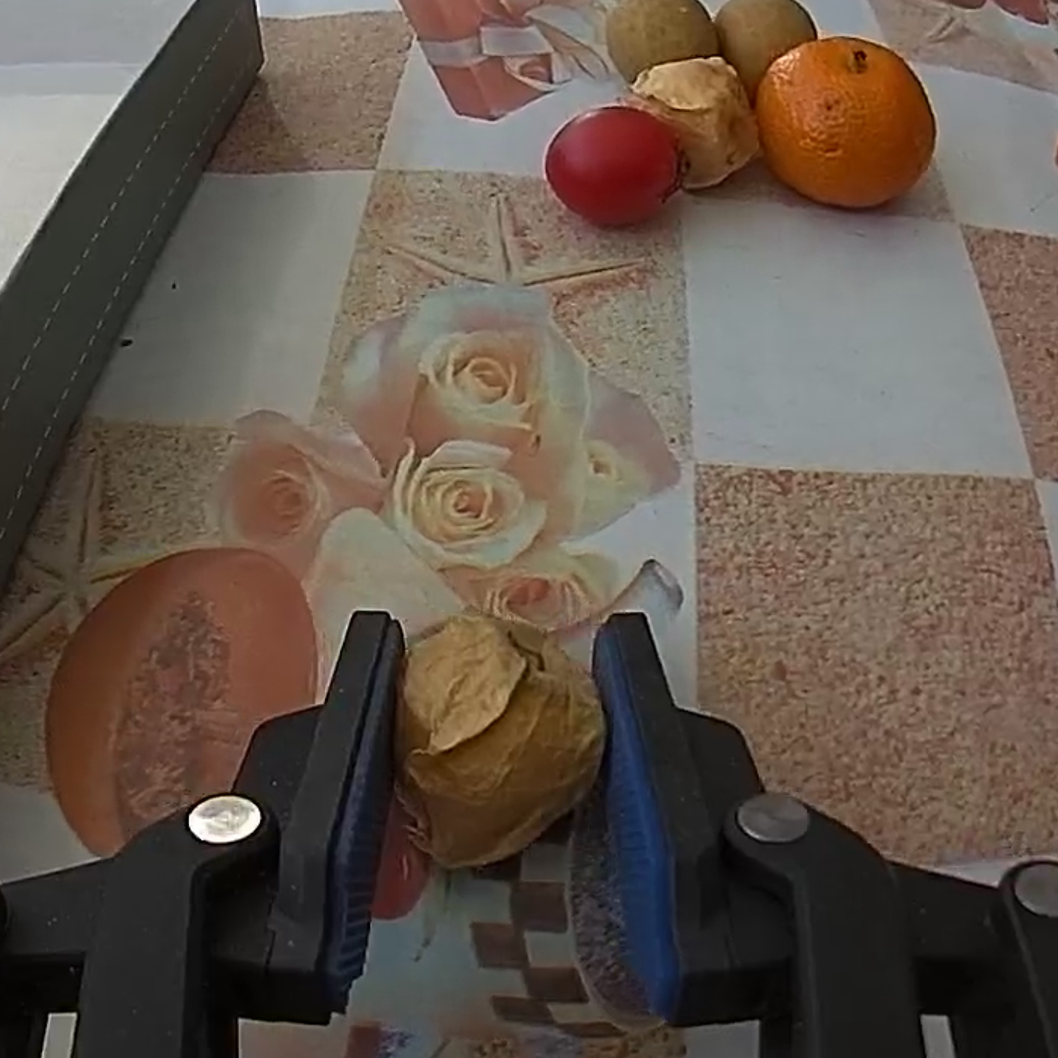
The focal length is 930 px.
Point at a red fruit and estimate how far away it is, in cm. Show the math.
Location: (612, 168)
Opposite edges: (569, 210), (659, 120)
Size in the image = √((659 − 569)² + (210 − 120)²) = 127 px
Physical size ≈ 2.5 cm
Depth = focal length × physical size ÷ size in the image = 930 × 2.5 ÷ 127 = 18.3 cm
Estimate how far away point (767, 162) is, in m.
0.193
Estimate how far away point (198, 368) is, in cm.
15.9
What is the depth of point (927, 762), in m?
0.118
